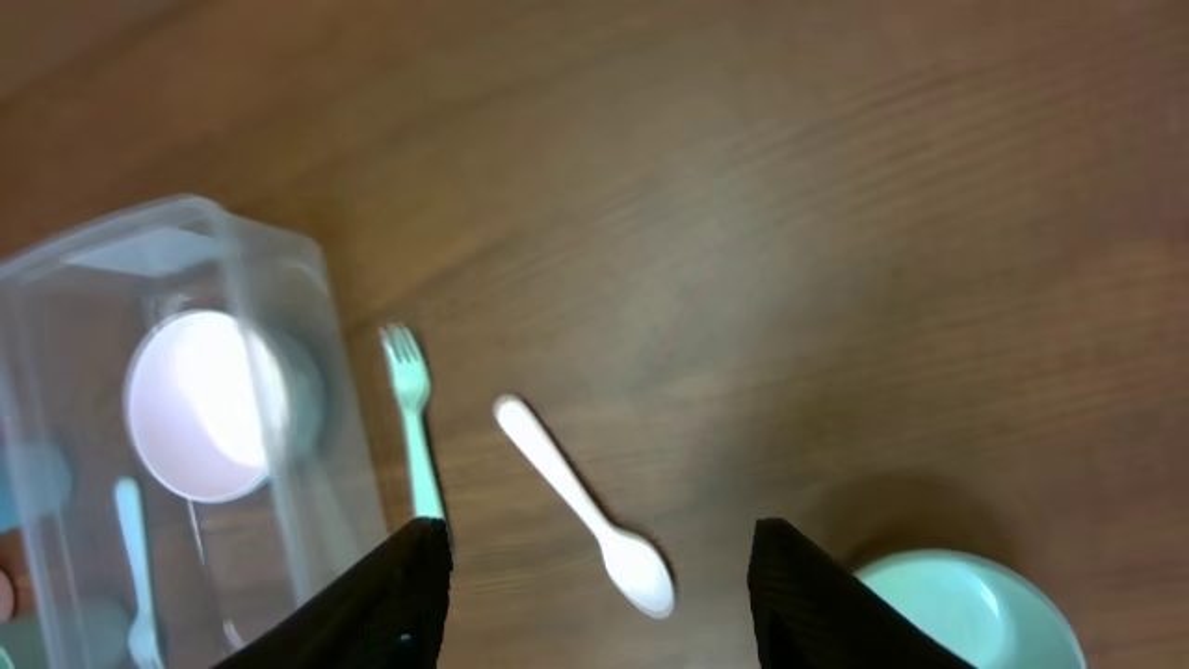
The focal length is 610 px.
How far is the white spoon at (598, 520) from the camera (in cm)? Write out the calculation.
Actual size ≈ 16.4 cm
Opposite edges: (501, 398), (670, 610)
Size in pixels = √((670 − 501)² + (610 − 398)²) = 271 px
Depth = focal length × actual size ÷ size in pixels = 610 × 16.4 ÷ 271 = 36.9 cm
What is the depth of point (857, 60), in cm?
33.7
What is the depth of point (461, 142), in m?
0.395
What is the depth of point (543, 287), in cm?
38.3
